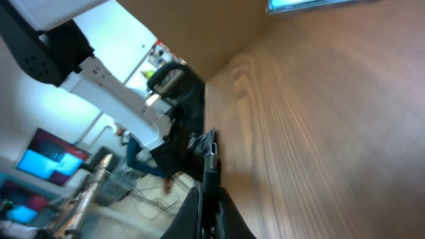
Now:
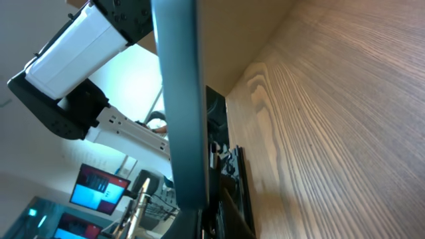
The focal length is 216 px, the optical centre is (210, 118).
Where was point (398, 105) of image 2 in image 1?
[373, 105]
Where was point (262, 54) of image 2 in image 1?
[251, 45]
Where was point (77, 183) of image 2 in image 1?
[28, 148]
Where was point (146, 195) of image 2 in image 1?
[105, 171]
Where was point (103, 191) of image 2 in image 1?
[58, 160]
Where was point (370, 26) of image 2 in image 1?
[358, 33]
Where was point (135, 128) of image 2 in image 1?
[119, 85]
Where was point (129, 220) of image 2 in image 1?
[84, 194]
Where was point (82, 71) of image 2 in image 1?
[70, 8]
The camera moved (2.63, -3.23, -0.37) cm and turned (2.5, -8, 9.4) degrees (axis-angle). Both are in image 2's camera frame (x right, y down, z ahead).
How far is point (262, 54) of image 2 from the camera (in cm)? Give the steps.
In image 1: (251, 45)
Lens distortion: small
Corrected for the turn = (251, 45) rotated by (-2.5, 8, -9.4) degrees = (270, 45)
Shift in y = 45 − 54 = -9 px, too small to triangulate
Depth by eye ≈ 80.8 cm
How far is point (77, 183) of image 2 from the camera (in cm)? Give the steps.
In image 1: (28, 148)
Lens distortion: small
Corrected for the turn = (28, 148) rotated by (-2.5, 8, -9.4) degrees = (80, 179)
Shift in y = 179 − 183 = -4 px, too small to triangulate
Depth by eye ≈ 169.2 cm
